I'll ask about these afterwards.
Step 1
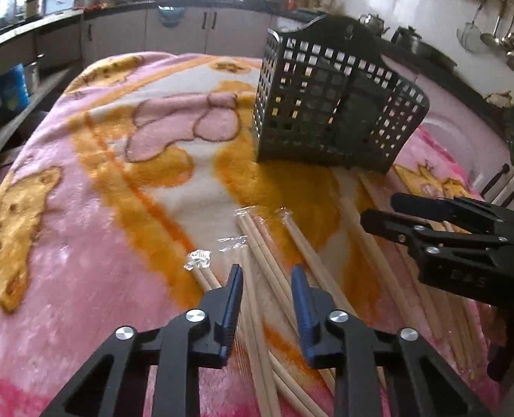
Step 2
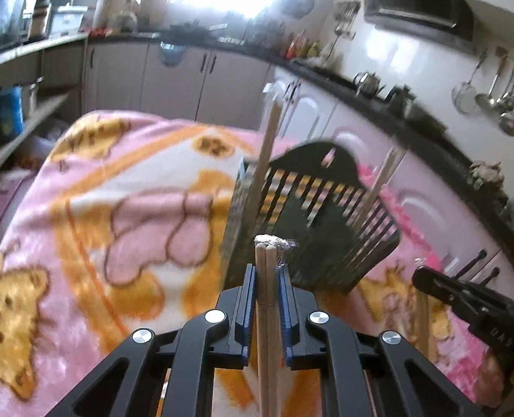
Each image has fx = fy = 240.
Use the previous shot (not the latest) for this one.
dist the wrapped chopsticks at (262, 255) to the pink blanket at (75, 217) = 15.4 centimetres
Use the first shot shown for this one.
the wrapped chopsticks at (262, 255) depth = 16.2 centimetres
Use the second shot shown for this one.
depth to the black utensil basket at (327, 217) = 25.6 centimetres
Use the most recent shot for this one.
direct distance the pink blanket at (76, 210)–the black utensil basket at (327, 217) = 32.5 centimetres
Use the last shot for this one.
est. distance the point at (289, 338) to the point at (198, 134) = 50.0 centimetres
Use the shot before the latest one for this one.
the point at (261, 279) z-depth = 15.0 centimetres
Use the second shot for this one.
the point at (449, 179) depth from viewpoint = 43.7 centimetres
